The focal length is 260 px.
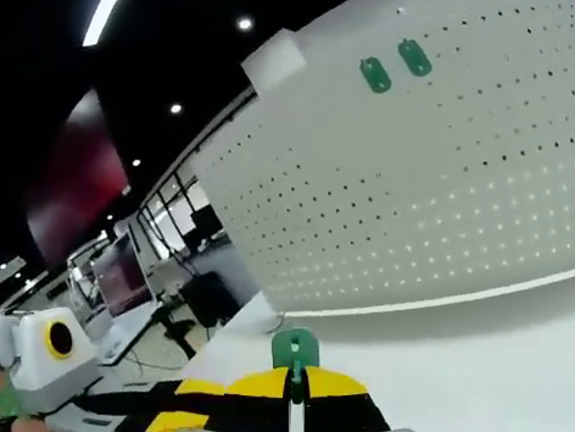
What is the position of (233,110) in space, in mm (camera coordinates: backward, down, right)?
(-3854, -1713, -869)

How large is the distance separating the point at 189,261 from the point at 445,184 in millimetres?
2839

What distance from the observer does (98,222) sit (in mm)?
583

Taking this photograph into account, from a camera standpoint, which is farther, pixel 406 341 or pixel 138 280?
pixel 138 280

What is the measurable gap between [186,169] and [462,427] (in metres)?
5.453

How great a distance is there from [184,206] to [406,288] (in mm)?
5528

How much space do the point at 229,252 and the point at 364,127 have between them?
2.187 m

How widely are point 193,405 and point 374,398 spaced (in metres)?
0.209

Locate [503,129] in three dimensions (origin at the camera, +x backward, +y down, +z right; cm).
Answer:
(-19.3, -10.3, 22.8)

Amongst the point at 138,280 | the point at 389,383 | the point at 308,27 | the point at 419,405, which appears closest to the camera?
the point at 419,405

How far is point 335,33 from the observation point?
2263 millimetres

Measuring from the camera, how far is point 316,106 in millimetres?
306

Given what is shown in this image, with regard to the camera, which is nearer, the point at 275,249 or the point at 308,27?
the point at 275,249

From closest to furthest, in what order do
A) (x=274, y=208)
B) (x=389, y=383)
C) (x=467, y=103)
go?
(x=467, y=103) → (x=389, y=383) → (x=274, y=208)

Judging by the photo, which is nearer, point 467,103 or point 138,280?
point 467,103

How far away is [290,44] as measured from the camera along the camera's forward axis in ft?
7.614

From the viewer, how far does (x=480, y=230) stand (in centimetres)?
24.7

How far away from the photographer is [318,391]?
0.250ft

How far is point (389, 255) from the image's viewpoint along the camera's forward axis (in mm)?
332

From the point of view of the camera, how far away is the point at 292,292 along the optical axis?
1.530 feet

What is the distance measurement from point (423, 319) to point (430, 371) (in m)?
0.098

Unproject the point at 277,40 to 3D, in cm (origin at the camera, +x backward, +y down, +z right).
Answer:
(-238.1, -195.3, -13.0)

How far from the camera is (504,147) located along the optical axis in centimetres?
19.9
